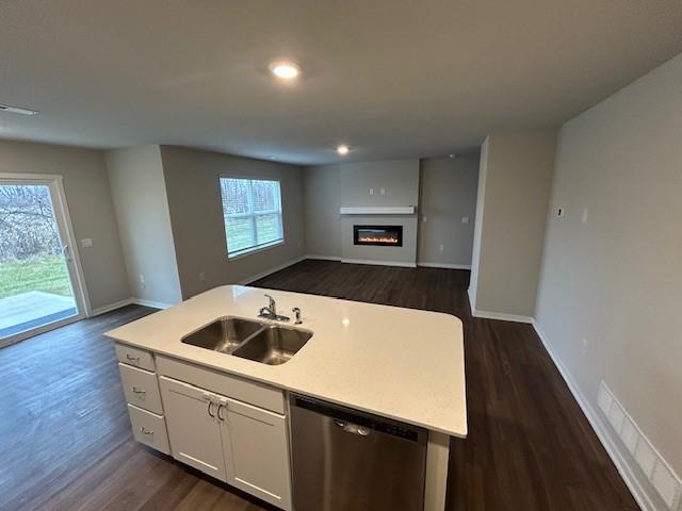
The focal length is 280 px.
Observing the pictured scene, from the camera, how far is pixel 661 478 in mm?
1366

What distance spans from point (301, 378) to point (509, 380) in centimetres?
216

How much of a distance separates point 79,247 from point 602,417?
5.85 m

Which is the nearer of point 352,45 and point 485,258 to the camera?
point 352,45

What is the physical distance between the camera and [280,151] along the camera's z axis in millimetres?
4320

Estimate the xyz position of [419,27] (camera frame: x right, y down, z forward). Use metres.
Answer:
(0.32, -0.94, 1.14)

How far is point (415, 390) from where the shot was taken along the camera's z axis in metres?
1.16

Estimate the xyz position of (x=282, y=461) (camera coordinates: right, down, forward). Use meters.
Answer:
(-0.28, 1.00, 1.35)

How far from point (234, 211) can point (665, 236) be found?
5167mm

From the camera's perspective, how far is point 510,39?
4.07ft

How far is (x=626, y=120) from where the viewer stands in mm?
1835

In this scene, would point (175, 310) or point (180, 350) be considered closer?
point (180, 350)

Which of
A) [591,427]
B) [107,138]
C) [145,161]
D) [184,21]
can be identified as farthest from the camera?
[145,161]

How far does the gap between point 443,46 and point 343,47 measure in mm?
467

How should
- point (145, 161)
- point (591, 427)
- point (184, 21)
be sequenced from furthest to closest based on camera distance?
point (145, 161), point (591, 427), point (184, 21)

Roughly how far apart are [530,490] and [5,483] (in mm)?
3075

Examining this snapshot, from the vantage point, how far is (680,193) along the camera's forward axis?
53.6 inches

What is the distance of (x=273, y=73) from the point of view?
1.56 metres

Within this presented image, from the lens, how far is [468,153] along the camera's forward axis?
5145 millimetres

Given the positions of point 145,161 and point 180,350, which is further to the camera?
point 145,161

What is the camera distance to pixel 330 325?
68.6 inches

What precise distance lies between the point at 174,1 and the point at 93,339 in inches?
152

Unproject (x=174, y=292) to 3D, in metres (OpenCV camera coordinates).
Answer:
(-2.44, 0.54, 4.05)
